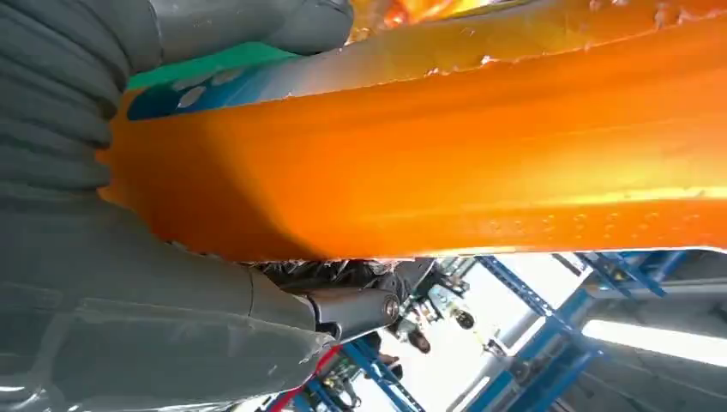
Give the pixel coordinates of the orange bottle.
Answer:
[429, 147]

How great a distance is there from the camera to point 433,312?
4.171 metres
